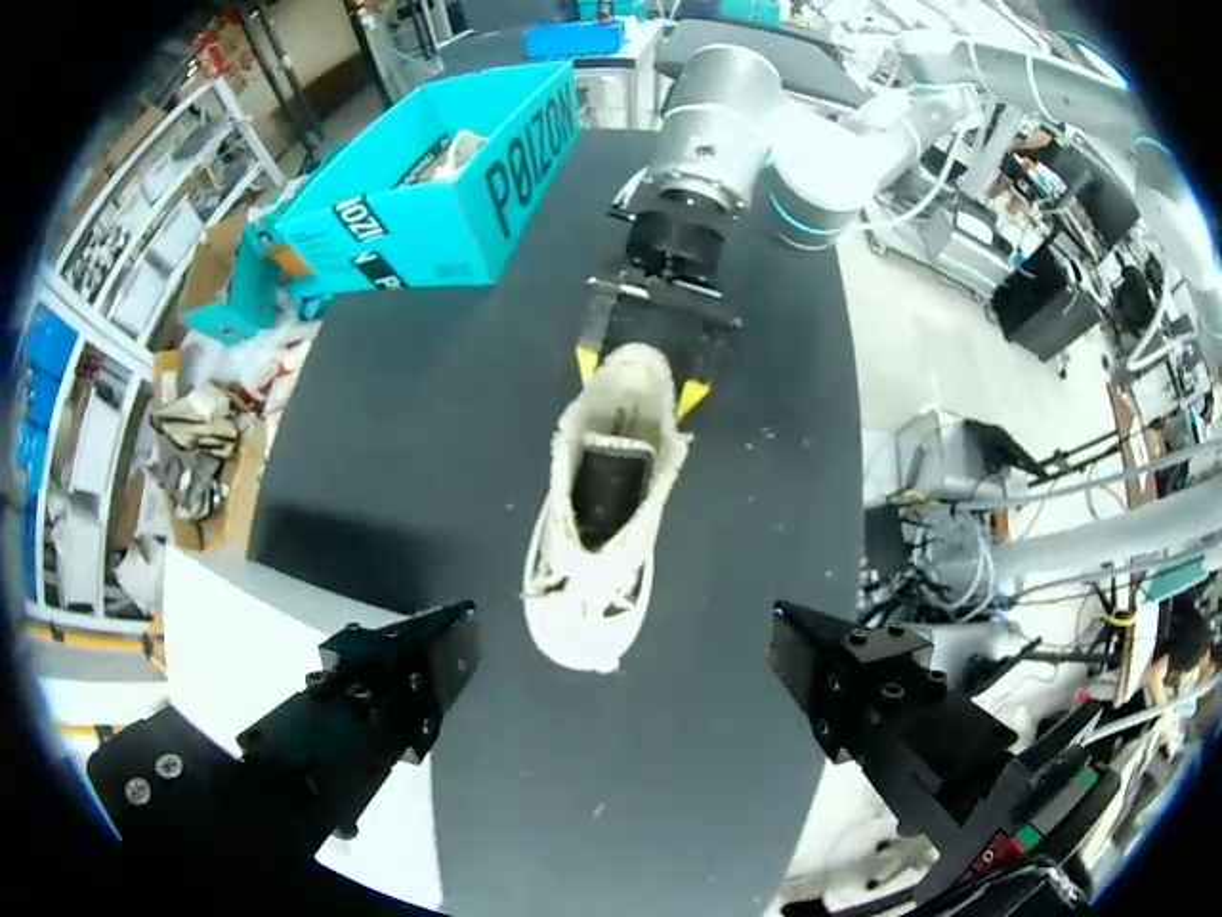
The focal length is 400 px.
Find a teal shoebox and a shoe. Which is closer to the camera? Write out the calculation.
Teal shoebox: pixel (371, 230), depth ≈ 31.0 cm
Shoe: pixel (617, 444), depth ≈ 26.3 cm
Depths: 26.3 < 31.0
Answer: shoe
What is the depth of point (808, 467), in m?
0.352
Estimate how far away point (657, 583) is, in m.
0.325
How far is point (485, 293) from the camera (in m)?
0.410
